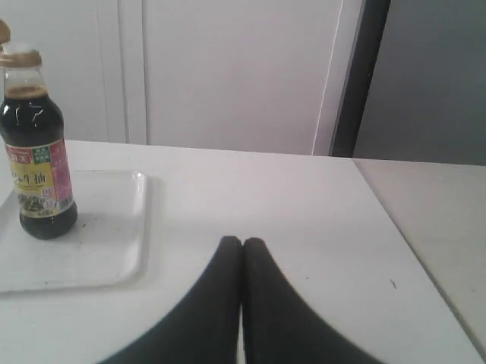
- the bottle lateral displacement from the gripper axis: Left by 226 millimetres
- side offset from the jaws to the white tray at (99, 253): Left by 175 millimetres
- the white tray depth estimate: 473 millimetres
